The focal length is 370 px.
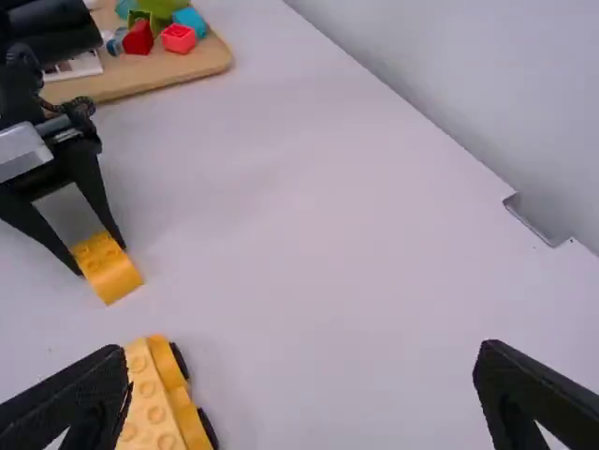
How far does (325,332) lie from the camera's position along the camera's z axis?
11.10 inches

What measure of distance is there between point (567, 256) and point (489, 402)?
0.327m

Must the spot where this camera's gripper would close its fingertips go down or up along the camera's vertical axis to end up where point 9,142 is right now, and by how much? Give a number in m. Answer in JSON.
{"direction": "up", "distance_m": 0.082}

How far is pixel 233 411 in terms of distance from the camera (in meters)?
0.245

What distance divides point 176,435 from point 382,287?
18.6 centimetres

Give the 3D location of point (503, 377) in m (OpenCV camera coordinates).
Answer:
(0.046, 0.033, 0.082)

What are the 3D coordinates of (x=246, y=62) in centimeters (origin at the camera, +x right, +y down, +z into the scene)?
(-7.3, -22.6, 49.4)

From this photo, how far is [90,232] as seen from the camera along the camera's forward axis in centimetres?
31.9

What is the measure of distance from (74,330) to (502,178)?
1.474ft

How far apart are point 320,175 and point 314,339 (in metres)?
0.172

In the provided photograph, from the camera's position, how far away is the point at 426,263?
0.326 metres

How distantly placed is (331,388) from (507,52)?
0.357 m

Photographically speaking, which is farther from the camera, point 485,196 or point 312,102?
point 312,102

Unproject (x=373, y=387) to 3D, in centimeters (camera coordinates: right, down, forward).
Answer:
(5.2, 11.3, 26.0)

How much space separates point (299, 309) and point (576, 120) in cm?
30.6

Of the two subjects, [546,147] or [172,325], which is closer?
[172,325]

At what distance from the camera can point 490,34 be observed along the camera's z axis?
0.368 m

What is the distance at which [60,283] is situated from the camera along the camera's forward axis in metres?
0.289

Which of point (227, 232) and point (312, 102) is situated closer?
point (227, 232)

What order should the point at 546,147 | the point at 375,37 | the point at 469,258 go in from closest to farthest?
the point at 469,258, the point at 546,147, the point at 375,37

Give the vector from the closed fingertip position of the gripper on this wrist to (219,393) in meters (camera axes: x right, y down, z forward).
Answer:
(-0.056, 0.078, 0.156)

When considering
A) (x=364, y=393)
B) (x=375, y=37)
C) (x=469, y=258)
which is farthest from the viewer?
(x=375, y=37)

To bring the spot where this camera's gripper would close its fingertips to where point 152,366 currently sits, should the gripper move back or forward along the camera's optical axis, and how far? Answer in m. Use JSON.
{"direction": "forward", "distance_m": 0.127}

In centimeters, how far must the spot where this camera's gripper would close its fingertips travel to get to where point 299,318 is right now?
19.5

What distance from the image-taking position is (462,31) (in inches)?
15.43

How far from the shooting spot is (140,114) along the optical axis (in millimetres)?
416

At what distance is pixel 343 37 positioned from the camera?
0.556m
